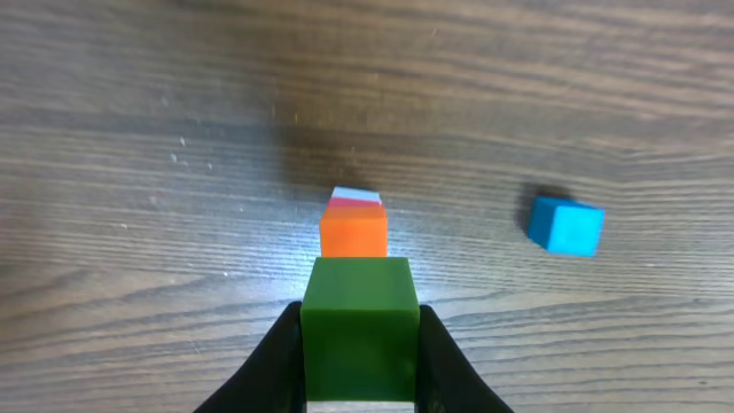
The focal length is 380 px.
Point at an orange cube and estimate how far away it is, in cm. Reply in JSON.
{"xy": [353, 234], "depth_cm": 14.3}
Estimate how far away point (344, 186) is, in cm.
21.6
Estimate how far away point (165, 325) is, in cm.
23.2
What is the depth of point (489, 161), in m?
0.215
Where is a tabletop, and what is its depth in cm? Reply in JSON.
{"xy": [139, 115], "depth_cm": 20.6}
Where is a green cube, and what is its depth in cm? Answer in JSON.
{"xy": [358, 294], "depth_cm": 8.5}
